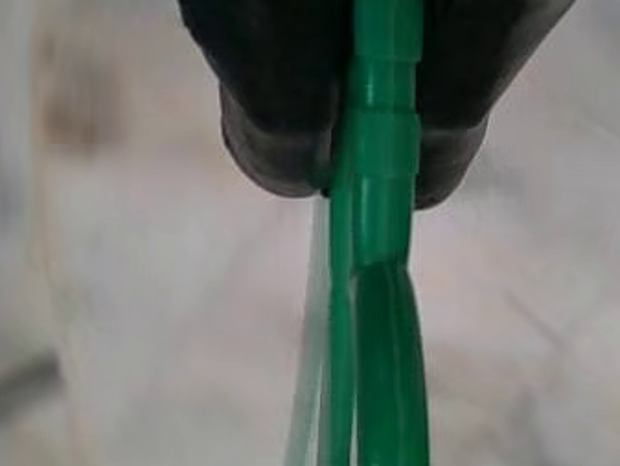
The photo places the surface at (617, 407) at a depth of 27.9 inches.
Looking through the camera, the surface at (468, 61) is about 2.7 inches away.
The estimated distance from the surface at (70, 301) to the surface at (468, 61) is 31.5 inches.
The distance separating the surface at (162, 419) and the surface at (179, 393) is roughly 1.5 inches.
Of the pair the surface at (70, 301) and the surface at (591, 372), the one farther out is the surface at (70, 301).
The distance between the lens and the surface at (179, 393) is 31.7 inches.
